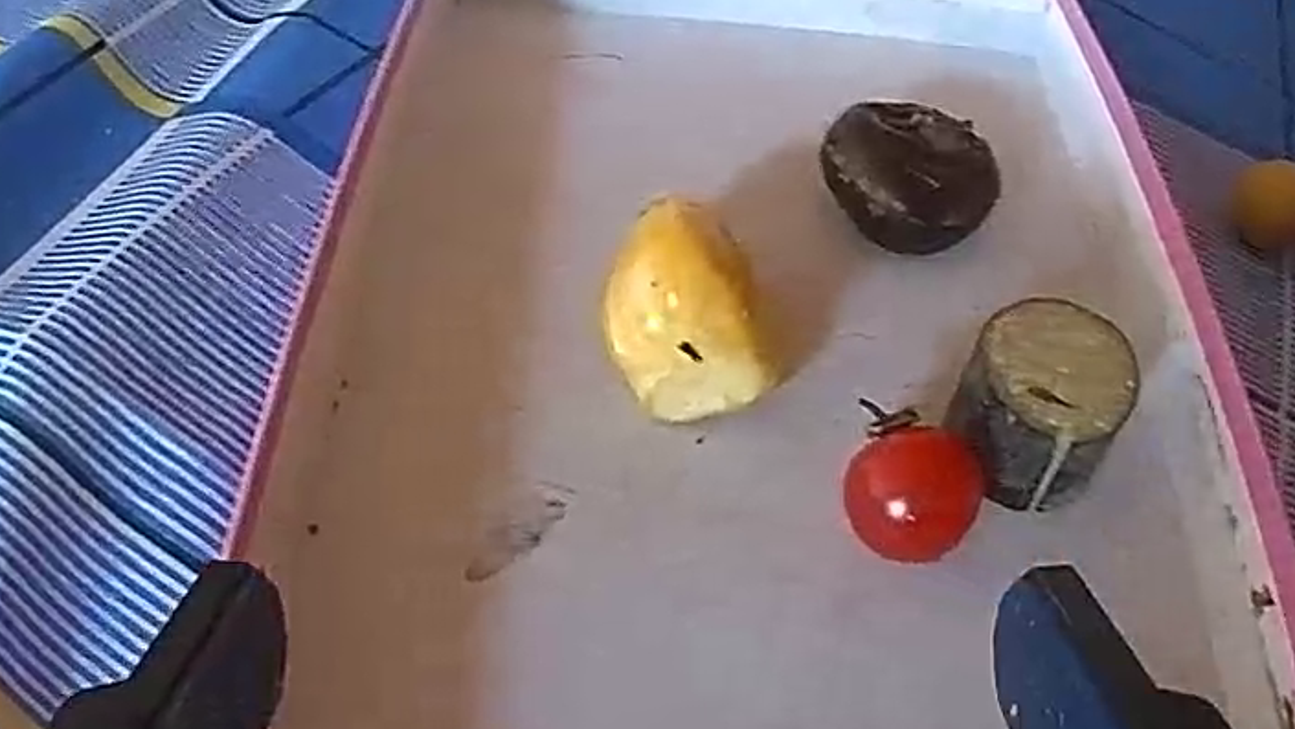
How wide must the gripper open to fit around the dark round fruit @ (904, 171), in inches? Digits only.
1.7

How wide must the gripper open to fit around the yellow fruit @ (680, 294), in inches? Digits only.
1.2

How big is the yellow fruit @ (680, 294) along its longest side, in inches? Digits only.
1.8

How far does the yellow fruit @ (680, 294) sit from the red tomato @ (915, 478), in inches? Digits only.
2.3

